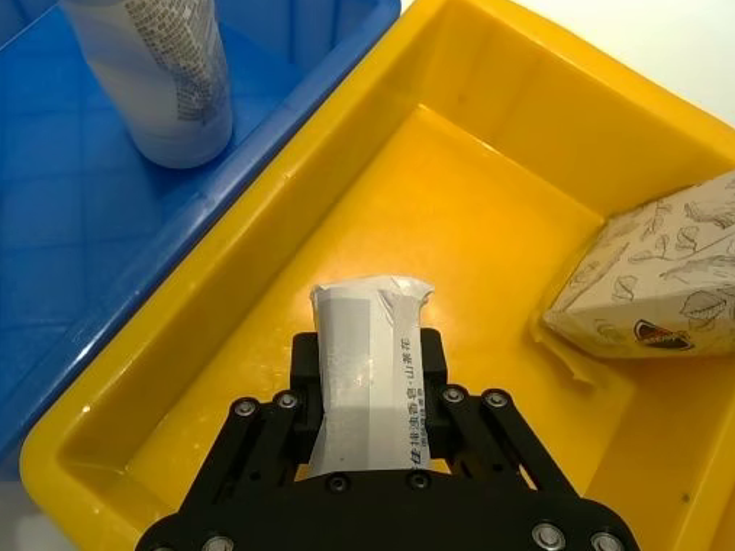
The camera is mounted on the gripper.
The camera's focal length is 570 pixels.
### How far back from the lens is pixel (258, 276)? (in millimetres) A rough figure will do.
217 mm

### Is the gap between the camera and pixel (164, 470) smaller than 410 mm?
yes

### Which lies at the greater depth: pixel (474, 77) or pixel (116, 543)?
pixel (474, 77)

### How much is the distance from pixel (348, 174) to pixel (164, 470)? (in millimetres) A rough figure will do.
142 mm

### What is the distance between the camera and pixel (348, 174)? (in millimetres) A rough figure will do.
249 mm

